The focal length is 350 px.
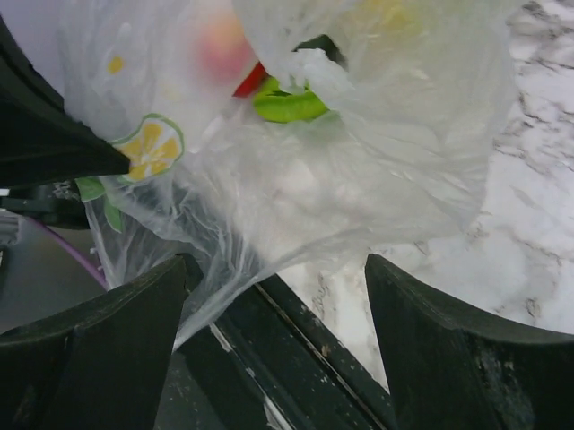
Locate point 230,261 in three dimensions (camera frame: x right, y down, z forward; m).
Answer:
(-0.064, 0.048, 0.380)

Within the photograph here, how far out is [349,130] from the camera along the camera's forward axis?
0.33 metres

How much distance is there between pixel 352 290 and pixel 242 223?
0.463 ft

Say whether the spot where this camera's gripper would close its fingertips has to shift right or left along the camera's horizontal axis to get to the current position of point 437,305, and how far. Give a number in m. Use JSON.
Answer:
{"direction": "right", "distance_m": 0.044}

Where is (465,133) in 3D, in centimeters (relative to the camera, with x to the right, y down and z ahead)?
(14.0, -6.6, 27.9)

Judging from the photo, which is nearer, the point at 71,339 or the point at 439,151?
the point at 71,339

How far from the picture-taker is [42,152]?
0.22m

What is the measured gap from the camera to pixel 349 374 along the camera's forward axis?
301 millimetres

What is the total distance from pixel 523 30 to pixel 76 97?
32.6 cm

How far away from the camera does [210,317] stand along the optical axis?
37.1cm

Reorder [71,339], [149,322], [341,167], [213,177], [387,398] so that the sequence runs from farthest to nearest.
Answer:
[213,177]
[341,167]
[387,398]
[149,322]
[71,339]

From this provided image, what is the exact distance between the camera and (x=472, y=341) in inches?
2.45

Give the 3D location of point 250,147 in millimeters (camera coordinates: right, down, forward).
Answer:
(-43, -77, 390)

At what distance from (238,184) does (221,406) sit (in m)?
0.23

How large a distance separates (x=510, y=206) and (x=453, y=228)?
4.2 centimetres

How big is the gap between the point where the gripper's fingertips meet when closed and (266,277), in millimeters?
213

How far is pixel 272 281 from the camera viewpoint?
1.160 ft

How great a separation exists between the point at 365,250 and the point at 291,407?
161mm

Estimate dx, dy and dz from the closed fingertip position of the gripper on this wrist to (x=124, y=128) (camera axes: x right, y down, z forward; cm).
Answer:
(-10.8, -8.1, 9.2)

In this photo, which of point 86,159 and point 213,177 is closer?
point 86,159

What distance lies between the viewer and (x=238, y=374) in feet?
1.17

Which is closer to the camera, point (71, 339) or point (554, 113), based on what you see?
point (71, 339)

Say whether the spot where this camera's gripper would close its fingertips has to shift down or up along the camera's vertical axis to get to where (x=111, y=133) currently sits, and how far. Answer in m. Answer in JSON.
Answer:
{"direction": "up", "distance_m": 0.078}

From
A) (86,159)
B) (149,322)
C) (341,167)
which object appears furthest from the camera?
(341,167)

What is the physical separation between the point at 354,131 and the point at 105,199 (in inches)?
8.80

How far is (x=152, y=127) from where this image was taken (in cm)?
25.0

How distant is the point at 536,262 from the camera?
24.4 centimetres
